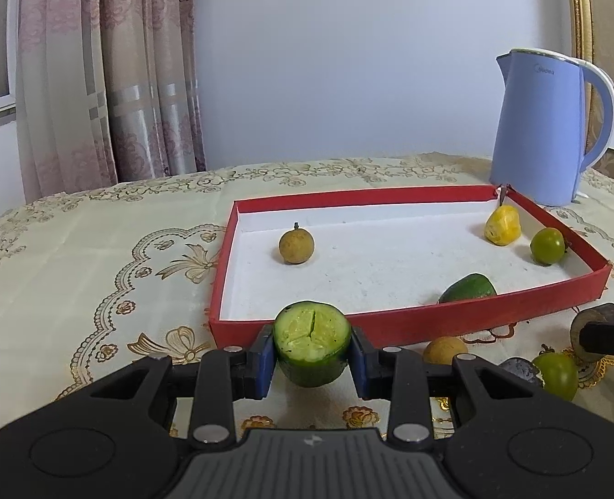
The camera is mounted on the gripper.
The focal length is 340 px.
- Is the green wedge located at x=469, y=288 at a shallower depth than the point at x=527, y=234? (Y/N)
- Y
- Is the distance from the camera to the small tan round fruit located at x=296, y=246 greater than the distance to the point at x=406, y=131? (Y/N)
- N
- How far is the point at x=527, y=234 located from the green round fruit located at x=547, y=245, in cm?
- about 6.4 cm
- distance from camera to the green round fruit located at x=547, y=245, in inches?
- about 10.3 in
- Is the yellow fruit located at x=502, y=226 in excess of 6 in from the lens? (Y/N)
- Y
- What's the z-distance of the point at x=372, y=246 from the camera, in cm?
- about 31.4 cm
